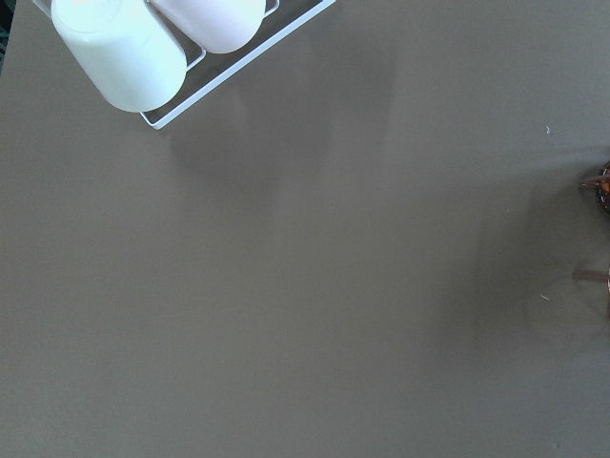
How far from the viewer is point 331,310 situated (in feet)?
1.408

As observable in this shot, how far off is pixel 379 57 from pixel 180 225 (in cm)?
26.0

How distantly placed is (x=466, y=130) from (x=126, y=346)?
395 mm

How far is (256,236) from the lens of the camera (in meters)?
0.435

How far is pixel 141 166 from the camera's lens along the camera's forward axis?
441 mm

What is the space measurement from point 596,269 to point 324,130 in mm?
297

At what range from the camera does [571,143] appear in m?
0.436

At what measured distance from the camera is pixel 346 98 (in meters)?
0.442

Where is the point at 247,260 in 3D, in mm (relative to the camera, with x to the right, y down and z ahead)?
(-57, 29, 434)

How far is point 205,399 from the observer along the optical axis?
42.5 cm

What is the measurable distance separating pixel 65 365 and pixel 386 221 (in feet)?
1.122

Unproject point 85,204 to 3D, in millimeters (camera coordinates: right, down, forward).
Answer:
(-218, -27, 439)

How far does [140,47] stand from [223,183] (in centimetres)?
15.8

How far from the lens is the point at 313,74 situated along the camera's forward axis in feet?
1.458

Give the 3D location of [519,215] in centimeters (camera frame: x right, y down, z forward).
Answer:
(20.9, -1.6, 43.2)

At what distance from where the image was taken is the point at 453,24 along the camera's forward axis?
17.53 inches

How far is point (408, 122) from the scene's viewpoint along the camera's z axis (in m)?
0.440

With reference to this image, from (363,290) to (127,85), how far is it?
27.0 centimetres
